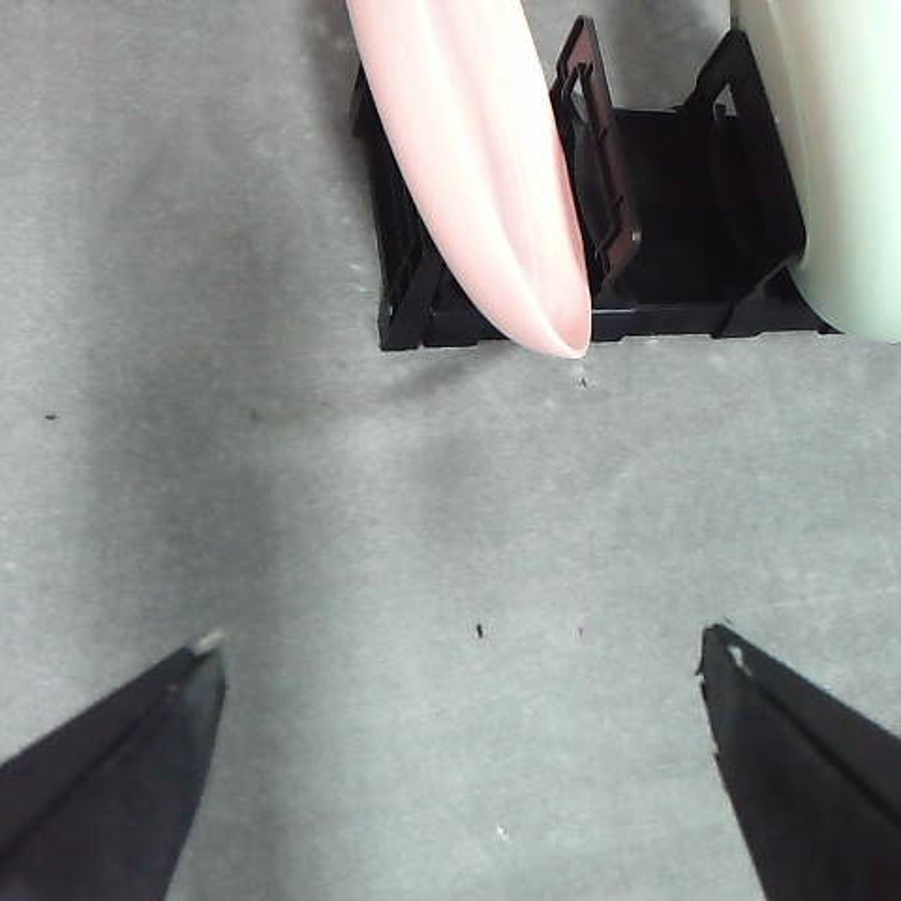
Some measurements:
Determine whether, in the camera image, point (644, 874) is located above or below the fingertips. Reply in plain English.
In the camera image, point (644, 874) is below the fingertips.
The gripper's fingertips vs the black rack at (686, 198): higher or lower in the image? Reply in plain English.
In the image, the gripper's fingertips appear lower than the black rack at (686, 198).
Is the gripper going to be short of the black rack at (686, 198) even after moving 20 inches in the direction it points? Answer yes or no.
no
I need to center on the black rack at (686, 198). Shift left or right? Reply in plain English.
To bring the tool in line with the black rack at (686, 198), nudge it right.
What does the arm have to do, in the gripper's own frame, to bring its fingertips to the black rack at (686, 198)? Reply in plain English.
Using the gripper's own axes, the move from the fingertips to the black rack at (686, 198) is 4.1 inches to the right, 1.6 inches up and 12.7 inches forward.
